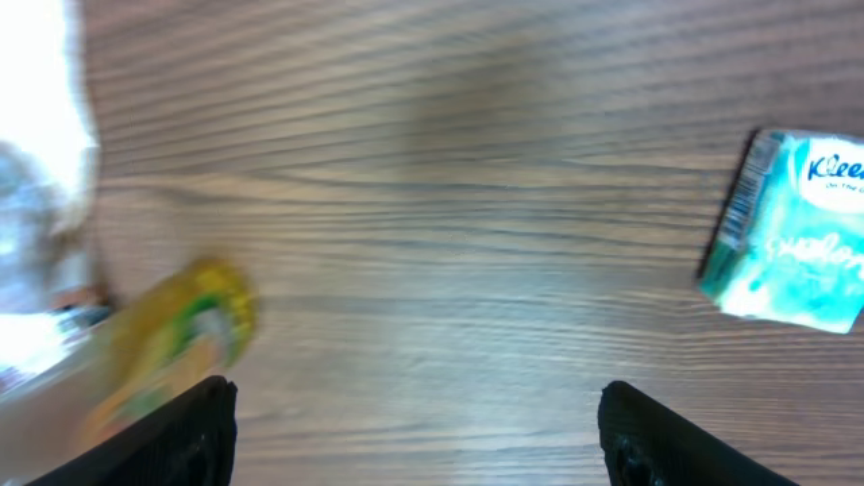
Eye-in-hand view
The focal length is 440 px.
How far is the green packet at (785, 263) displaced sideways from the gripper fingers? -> 5.1 inches right
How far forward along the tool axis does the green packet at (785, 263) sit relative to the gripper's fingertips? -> About 2.7 inches
